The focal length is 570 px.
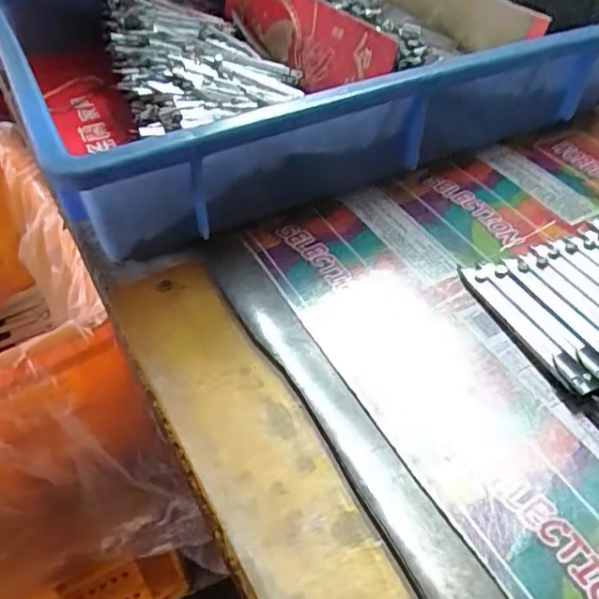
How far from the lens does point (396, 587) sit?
0.213 meters

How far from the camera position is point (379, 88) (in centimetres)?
31.6

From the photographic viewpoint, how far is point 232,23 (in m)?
0.473

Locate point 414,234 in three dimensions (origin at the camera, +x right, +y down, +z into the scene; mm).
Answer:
(71, -40, 350)

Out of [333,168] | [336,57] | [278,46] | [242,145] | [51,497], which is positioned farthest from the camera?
[51,497]

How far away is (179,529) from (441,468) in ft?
1.373

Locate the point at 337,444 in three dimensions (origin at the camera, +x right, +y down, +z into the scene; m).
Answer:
(0.016, 0.062, 0.250)

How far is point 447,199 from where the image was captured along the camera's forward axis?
0.374m

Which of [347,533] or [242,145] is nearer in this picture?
[347,533]

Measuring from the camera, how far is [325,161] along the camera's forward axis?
1.131 feet

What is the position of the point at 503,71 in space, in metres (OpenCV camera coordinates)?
(0.129, -0.144, 0.357)

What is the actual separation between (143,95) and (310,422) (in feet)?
0.867

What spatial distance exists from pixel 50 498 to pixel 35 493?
1.8cm

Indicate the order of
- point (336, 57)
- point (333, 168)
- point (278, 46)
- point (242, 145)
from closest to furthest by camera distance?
point (242, 145), point (333, 168), point (336, 57), point (278, 46)

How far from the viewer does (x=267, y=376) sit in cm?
27.7

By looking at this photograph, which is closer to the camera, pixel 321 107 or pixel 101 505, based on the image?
pixel 321 107

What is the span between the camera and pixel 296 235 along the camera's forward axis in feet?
1.141

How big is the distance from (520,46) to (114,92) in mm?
280

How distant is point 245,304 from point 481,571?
0.164 m

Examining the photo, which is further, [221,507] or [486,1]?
[486,1]

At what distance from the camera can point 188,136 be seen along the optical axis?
279mm

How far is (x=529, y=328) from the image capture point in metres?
0.295

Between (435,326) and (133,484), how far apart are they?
1.257ft
